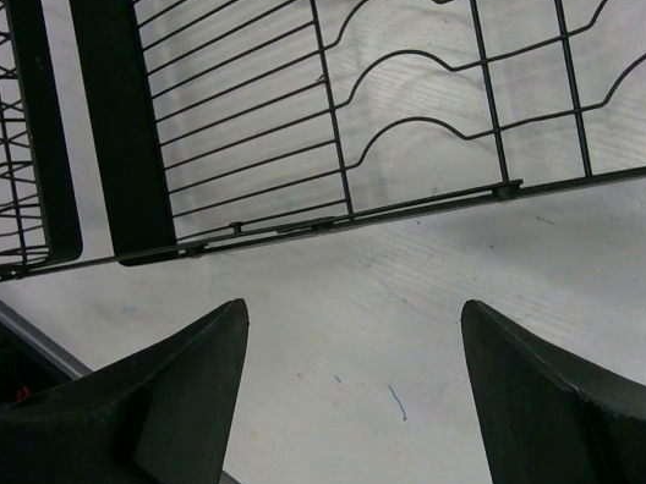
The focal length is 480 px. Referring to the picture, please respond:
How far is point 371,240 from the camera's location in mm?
299

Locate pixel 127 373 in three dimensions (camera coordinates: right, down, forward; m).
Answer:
(-0.036, 0.024, 0.090)

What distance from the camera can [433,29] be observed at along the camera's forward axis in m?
0.264

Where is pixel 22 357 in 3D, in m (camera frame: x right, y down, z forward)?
(-0.310, 0.120, 0.514)

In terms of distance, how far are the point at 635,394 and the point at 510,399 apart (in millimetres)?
30

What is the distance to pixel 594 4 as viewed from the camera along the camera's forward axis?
8.76 inches

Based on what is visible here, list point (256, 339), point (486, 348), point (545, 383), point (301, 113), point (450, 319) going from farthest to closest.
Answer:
point (256, 339), point (301, 113), point (450, 319), point (486, 348), point (545, 383)

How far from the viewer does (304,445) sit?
343 mm

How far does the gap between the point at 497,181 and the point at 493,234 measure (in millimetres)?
29

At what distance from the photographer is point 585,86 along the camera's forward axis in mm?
228

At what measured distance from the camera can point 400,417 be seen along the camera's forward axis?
29.9cm

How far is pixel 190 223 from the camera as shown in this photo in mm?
380

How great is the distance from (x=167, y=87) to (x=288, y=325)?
202mm

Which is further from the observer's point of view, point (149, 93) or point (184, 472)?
point (149, 93)

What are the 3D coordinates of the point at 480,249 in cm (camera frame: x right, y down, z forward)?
(8.8, 0.4, 26.3)

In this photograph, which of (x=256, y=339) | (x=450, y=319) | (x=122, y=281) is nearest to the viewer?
(x=450, y=319)

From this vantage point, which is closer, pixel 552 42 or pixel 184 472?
pixel 184 472

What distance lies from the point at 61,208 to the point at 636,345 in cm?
30.4

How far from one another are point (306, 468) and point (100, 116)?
28.1 cm

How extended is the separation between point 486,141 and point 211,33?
21.1 cm

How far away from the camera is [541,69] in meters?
0.238

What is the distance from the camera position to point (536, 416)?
0.084 metres

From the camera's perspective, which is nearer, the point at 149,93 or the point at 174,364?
the point at 174,364
